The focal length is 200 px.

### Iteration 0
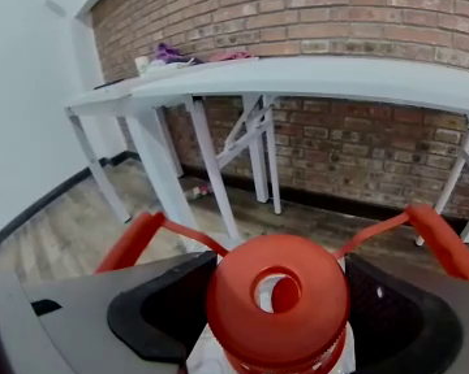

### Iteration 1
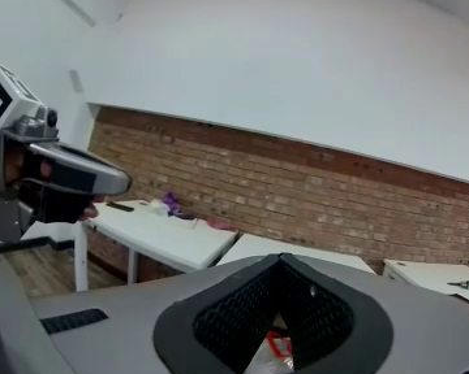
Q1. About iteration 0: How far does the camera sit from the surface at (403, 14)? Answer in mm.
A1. Close to 328 mm.

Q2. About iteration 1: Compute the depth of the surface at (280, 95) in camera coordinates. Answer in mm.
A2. 1131 mm, roughly.

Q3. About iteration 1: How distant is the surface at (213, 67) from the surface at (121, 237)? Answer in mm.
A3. About 1180 mm.

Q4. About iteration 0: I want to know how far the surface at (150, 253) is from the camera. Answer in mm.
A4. Estimated at 984 mm.

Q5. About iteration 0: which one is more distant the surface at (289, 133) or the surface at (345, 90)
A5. My answer is the surface at (289, 133).

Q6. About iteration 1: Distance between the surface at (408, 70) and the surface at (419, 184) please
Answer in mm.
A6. Best guess: 836 mm.

